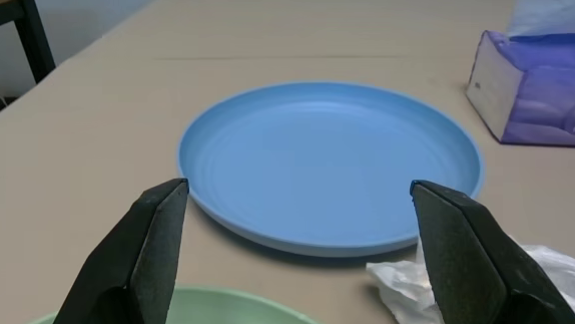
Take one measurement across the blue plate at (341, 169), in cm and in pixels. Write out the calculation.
Actual size ≈ 18.0 cm
Endpoints: (179, 169), (482, 169)
Apparent size = 482 - 179 = 303 px
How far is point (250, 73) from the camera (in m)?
0.45
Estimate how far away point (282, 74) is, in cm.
43.7
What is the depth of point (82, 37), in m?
1.45
